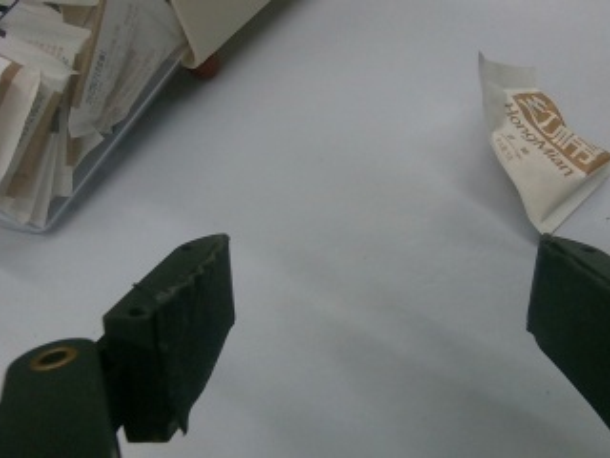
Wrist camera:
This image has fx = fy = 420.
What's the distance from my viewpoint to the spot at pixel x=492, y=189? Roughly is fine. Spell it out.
One hundred fifty-one millimetres
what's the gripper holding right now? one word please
nothing
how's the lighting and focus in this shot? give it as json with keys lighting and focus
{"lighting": "dim and soft", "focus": "slightly soft"}
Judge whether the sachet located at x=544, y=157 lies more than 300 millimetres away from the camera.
No
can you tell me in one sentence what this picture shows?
a robot gripper's dark fingers are open over a white surface, with a white and brown paper packet on the right and a clear container full of packets at the top left.
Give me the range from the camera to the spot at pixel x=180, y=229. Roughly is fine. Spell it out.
One hundred sixty-seven millimetres
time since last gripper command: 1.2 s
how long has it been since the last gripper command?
1.2 seconds
